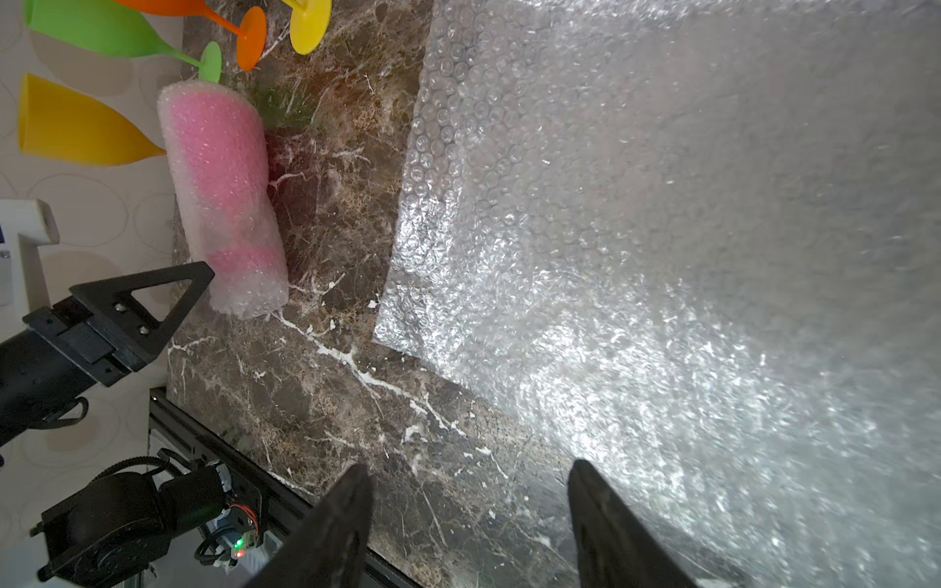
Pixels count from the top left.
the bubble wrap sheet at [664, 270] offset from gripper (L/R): 0.101 metres to the right
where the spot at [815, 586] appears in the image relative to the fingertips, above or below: below
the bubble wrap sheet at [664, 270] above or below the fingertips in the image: above
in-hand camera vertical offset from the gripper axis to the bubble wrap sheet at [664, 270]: 0.021 metres up
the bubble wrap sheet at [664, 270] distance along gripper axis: 0.096 metres
